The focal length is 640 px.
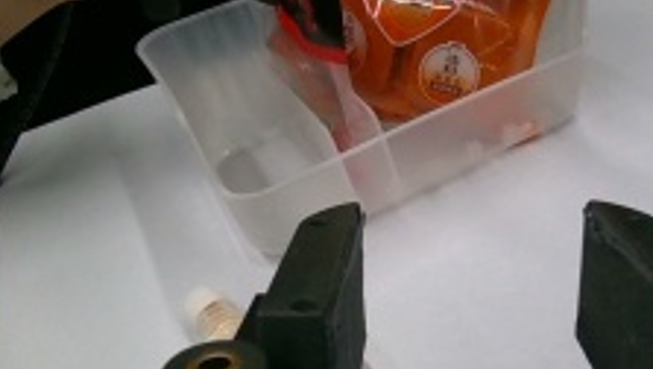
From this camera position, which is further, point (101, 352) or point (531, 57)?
point (531, 57)

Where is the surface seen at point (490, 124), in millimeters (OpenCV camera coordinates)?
(91, -33, 345)

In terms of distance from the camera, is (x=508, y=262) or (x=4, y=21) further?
(x=4, y=21)

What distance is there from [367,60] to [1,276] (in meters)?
0.248

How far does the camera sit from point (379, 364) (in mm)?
275

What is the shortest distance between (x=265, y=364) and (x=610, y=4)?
501 millimetres

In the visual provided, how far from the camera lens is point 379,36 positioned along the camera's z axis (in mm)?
371

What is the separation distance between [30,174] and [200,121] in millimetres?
148

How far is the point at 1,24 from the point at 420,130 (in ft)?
0.865

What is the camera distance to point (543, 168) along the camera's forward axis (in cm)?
34.9

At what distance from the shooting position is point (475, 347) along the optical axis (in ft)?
0.878

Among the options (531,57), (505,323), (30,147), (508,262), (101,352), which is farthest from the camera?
(30,147)

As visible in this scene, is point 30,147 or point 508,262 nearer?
point 508,262

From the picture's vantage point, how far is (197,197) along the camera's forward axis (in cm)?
41.2

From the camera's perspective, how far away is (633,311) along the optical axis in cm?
7.6

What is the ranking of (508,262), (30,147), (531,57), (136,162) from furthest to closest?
(30,147), (136,162), (531,57), (508,262)

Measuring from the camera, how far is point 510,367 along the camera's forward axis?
255 mm

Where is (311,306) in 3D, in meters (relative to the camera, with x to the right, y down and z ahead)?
(-0.001, 0.014, 0.075)

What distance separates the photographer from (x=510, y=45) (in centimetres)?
35.7

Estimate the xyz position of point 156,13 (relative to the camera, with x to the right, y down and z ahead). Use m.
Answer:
(-0.107, -0.110, 0.434)

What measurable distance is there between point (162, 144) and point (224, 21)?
0.371 ft

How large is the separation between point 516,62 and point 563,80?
29 mm

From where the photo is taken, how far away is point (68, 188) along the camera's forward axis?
1.504 feet
